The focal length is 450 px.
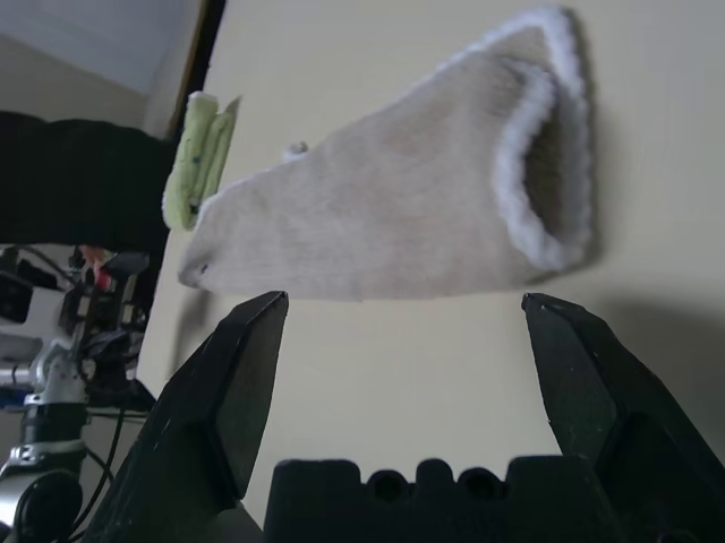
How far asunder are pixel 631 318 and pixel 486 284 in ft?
0.206

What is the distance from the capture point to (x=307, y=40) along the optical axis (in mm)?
463

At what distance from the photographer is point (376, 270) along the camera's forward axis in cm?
26.7

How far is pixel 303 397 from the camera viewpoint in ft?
1.017

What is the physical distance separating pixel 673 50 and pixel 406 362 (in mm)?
169

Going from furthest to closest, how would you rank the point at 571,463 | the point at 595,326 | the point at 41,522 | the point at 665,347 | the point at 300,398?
1. the point at 41,522
2. the point at 300,398
3. the point at 665,347
4. the point at 595,326
5. the point at 571,463

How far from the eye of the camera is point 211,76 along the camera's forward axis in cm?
90.1

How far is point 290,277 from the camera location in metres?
0.348

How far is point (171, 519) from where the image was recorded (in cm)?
6.9

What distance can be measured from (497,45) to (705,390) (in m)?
0.181

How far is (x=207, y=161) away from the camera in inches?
23.46

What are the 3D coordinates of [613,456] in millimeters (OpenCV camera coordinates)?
(46, 33, 81)

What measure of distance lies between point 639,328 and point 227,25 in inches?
39.20

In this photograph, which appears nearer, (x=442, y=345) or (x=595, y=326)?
(x=595, y=326)

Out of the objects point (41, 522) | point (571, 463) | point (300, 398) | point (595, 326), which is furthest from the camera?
point (41, 522)

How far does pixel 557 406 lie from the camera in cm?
10.2

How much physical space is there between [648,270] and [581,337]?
70 mm

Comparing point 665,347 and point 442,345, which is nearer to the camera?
point 665,347

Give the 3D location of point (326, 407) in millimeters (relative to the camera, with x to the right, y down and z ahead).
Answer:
(-20, 86, 283)

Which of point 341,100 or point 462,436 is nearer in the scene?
point 462,436

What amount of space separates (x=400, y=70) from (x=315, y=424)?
241mm

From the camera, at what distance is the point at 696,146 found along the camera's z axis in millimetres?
140

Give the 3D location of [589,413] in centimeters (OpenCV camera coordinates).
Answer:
(4.5, 2.7, 8.7)
